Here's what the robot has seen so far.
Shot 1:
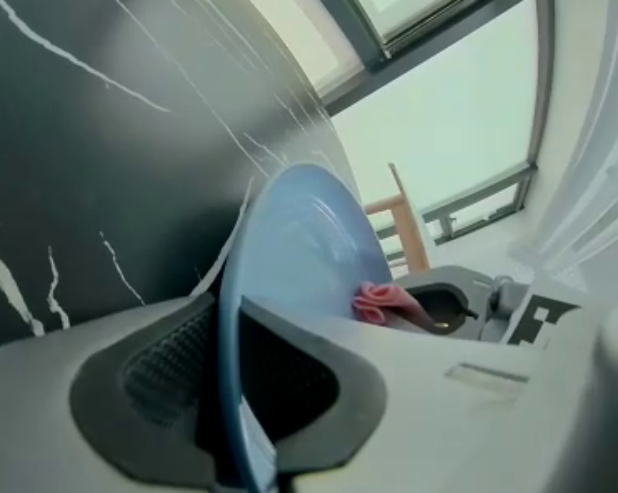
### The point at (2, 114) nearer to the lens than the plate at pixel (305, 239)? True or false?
True.

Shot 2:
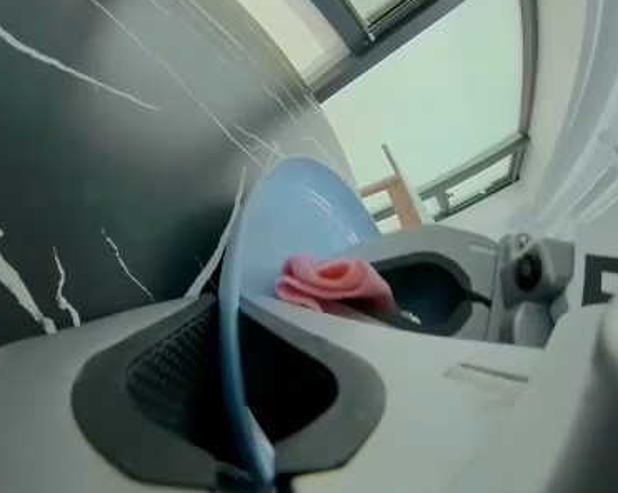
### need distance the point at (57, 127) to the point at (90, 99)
~2.8cm.

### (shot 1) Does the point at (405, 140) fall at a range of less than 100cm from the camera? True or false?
False.

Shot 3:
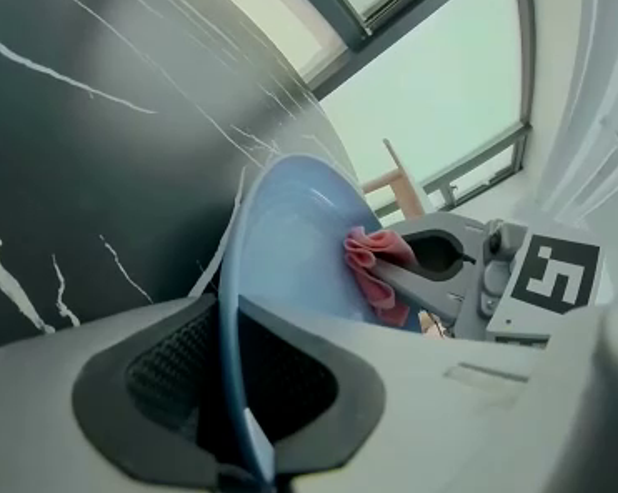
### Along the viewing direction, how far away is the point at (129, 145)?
~9.7cm.

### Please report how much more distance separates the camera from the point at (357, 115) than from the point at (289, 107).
~91.6cm.

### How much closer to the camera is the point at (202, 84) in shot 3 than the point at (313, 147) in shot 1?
15.7cm.

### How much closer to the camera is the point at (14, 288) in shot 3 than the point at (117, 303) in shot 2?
3.1cm.

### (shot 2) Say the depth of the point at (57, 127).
~6.2cm.

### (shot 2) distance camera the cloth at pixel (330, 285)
~12.8cm.

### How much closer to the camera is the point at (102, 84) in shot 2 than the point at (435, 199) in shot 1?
200.9cm.

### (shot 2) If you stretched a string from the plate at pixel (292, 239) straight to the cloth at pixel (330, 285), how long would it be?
~6.0cm.

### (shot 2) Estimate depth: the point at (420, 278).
~15.8cm.

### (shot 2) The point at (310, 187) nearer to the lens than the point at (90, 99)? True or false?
False.

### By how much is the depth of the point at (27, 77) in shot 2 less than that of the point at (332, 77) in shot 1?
88.3cm.

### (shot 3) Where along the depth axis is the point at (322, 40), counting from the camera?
~80.6cm.

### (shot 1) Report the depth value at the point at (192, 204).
~12.1cm.

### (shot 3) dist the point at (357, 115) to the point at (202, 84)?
~122.9cm.

